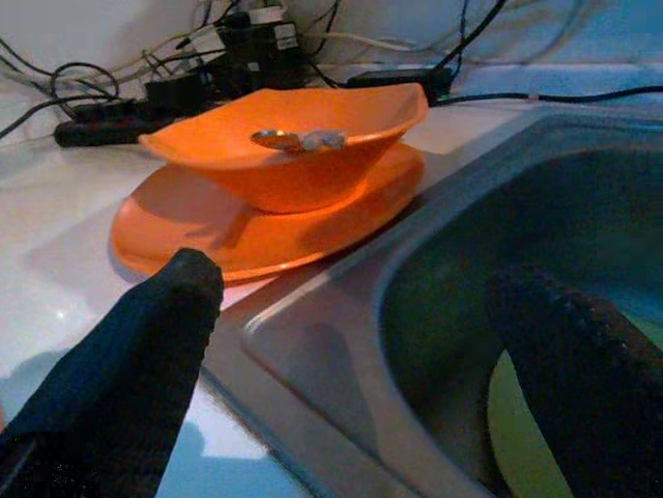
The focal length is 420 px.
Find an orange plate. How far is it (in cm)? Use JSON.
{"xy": [178, 210], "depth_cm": 31.8}
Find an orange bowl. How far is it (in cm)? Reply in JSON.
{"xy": [210, 144], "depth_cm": 33.7}
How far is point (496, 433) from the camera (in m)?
0.300
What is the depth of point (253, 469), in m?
0.140
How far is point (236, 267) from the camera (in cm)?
22.5
